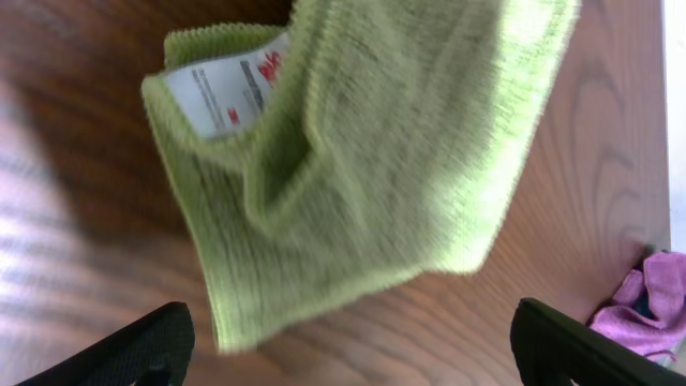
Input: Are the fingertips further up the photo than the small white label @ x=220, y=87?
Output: nope
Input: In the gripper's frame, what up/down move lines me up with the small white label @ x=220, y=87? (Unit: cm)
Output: 5.6 centimetres up
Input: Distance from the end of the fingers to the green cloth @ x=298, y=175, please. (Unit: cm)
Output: 4.1 centimetres
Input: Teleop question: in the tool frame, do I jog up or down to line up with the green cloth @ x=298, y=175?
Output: up
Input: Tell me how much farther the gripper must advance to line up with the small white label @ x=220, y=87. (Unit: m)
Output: 0.028 metres
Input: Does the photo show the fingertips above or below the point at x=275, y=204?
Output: below
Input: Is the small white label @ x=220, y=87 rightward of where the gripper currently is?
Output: nope
